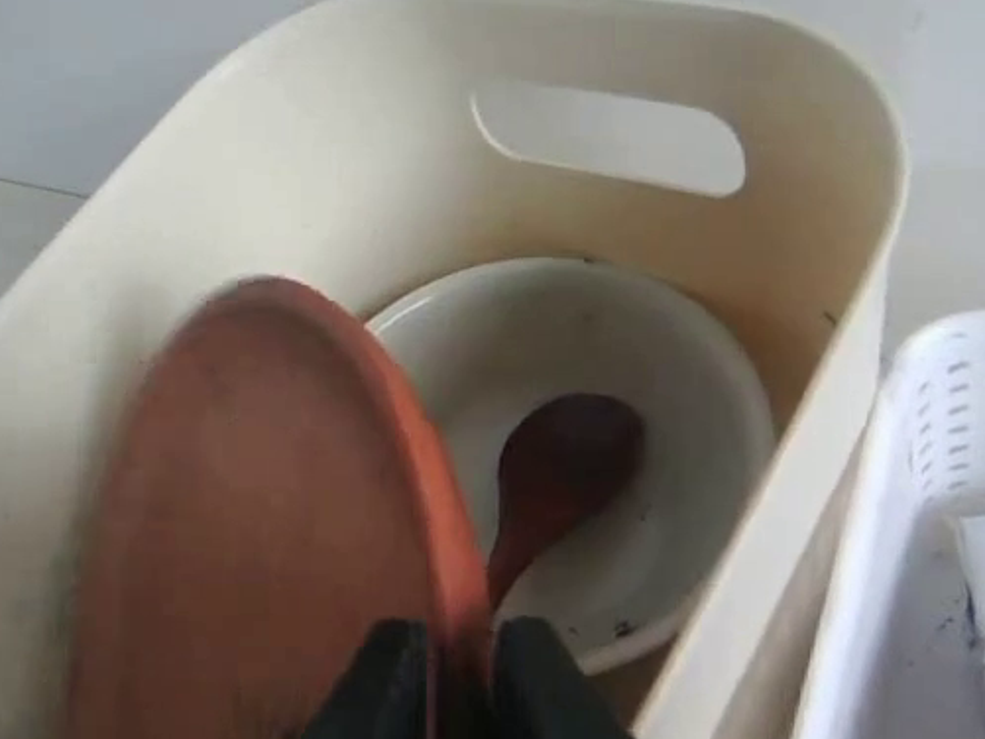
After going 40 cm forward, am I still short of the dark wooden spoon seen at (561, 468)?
No.

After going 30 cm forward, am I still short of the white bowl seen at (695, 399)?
No.

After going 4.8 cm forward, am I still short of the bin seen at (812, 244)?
Yes.

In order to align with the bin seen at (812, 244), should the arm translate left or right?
Going by the photo, right.

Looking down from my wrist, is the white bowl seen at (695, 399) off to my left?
No.

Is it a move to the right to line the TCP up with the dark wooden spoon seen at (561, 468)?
Yes.

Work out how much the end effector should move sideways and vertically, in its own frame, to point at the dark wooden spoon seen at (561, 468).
The gripper should go 3.1 cm right and 3.6 cm down.

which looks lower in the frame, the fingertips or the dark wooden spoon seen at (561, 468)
The fingertips are lower in the frame.

